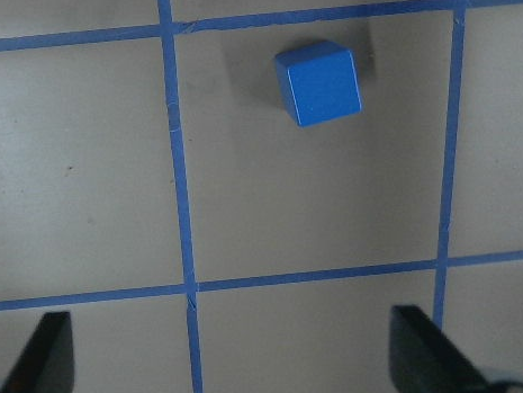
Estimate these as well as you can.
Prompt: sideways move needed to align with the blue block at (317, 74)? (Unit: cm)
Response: right: 8.1

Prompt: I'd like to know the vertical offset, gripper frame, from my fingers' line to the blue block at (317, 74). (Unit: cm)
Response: up: 7.4

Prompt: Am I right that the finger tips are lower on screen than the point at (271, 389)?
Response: no

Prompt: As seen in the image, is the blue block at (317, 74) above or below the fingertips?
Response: above

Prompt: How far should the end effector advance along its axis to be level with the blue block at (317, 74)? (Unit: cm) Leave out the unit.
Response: 23.0

